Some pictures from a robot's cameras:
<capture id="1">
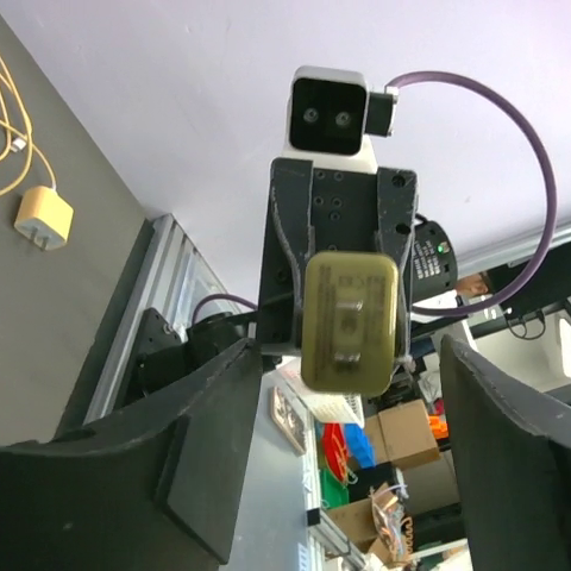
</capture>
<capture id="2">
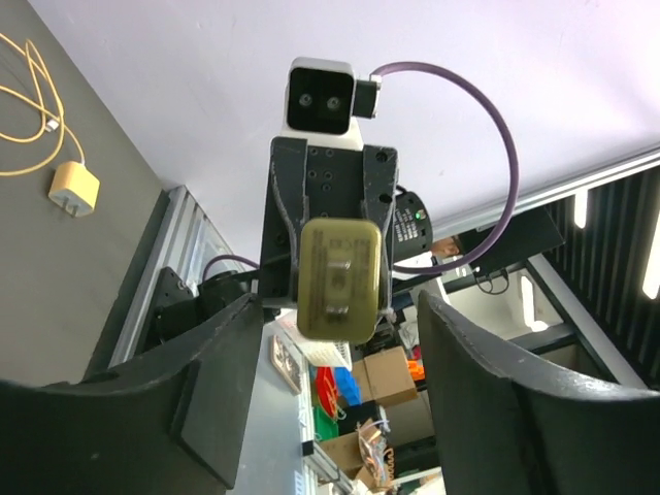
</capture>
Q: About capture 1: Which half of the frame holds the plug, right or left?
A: left
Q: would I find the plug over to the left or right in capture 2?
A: left
